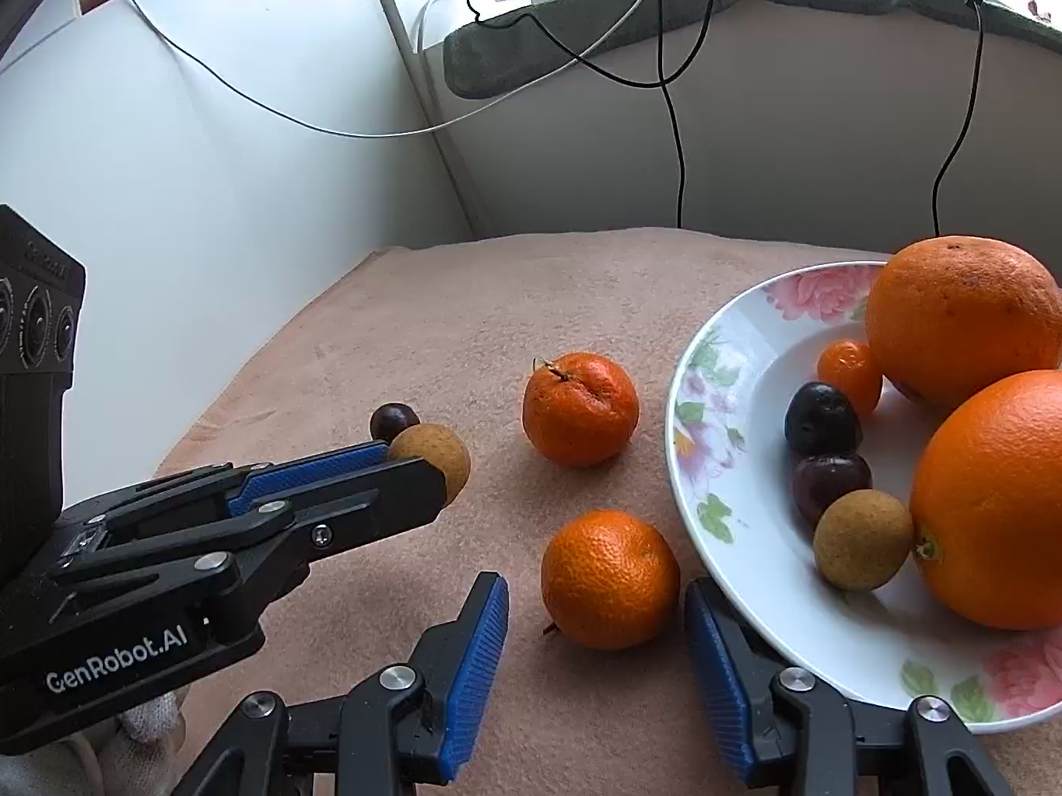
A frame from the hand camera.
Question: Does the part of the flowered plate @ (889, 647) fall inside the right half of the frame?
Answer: yes

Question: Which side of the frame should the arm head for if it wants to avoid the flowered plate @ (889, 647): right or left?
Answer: left

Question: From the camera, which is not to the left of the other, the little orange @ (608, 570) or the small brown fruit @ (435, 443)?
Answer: the little orange

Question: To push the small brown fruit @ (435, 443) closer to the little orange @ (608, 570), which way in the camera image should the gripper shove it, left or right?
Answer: right

